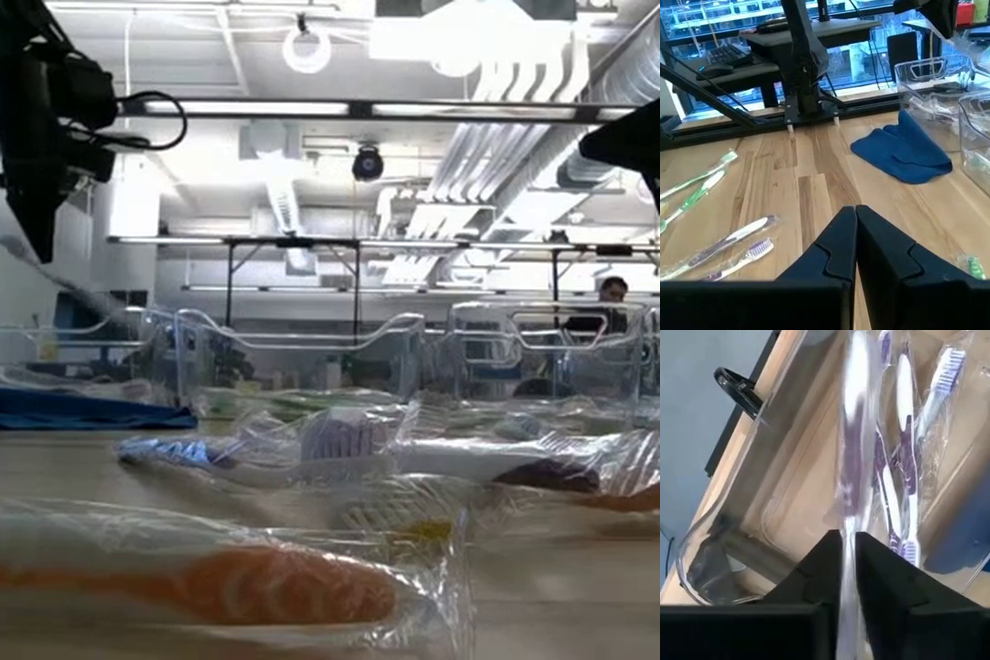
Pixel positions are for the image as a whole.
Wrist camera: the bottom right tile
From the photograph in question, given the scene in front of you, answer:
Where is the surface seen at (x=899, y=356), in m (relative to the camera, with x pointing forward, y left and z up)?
(0.230, -0.058, 0.107)

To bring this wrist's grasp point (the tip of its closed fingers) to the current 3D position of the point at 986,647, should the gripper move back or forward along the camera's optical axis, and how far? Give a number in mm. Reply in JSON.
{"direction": "back", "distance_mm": 74}

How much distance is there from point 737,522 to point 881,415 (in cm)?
16.3

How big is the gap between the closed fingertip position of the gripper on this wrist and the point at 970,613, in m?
0.07

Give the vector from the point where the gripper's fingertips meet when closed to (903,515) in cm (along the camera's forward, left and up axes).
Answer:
(12.0, -5.1, 0.4)

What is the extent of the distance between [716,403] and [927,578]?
1.27 m

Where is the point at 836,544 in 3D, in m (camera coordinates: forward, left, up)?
(0.090, -0.003, -0.015)

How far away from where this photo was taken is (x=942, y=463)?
9.54 inches

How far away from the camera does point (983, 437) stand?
237 millimetres

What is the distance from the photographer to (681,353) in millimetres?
1180

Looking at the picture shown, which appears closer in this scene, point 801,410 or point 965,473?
point 965,473

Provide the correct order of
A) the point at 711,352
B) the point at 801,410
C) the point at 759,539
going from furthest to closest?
the point at 711,352 > the point at 759,539 > the point at 801,410

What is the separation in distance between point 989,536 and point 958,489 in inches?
1.74

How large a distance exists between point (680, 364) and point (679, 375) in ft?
0.14

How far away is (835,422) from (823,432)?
14 millimetres

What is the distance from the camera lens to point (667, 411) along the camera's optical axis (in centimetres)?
122.6

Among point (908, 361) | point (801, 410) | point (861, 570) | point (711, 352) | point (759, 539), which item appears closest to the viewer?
point (861, 570)

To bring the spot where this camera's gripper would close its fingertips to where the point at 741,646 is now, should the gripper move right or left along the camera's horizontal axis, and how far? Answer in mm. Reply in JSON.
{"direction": "left", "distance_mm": 20}

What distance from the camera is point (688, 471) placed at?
1251 millimetres

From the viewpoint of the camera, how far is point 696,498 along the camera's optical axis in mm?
1265

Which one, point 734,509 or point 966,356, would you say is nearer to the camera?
point 966,356

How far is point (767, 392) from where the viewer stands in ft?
0.81

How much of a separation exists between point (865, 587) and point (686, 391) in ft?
4.36

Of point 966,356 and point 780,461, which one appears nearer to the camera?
point 966,356

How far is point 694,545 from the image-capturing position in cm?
27.6

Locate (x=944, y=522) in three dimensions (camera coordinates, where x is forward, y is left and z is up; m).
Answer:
(0.239, -0.097, -0.022)

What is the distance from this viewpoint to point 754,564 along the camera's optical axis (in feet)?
0.91
